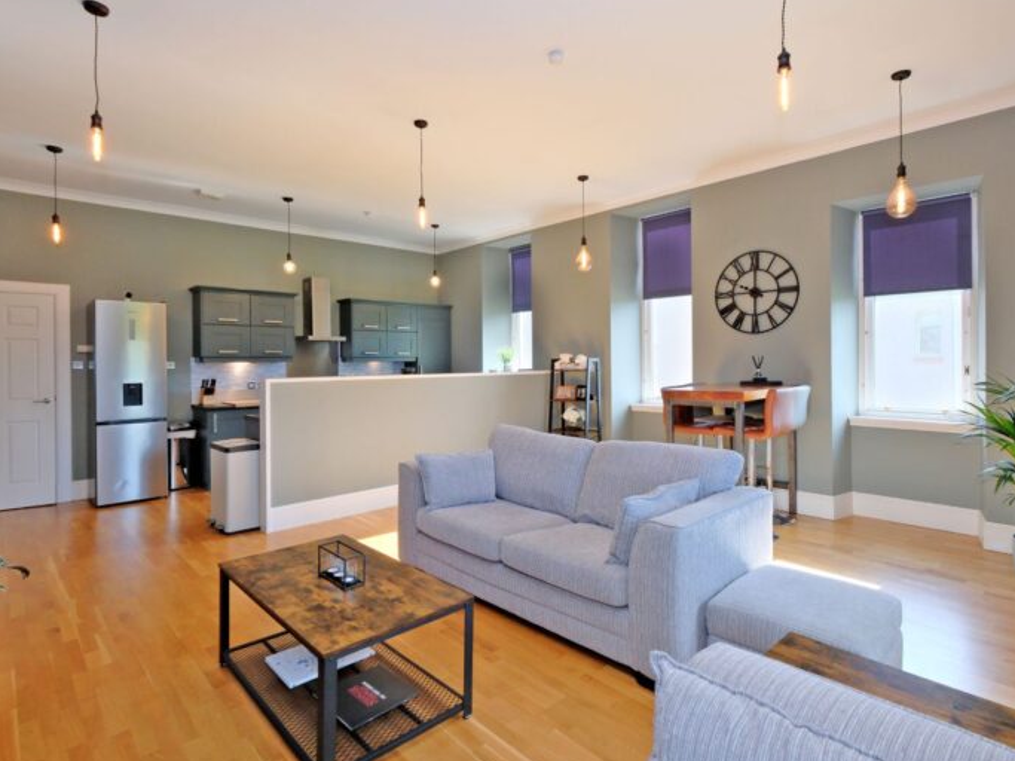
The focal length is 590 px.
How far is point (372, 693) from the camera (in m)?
2.180
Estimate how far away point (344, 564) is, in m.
2.425
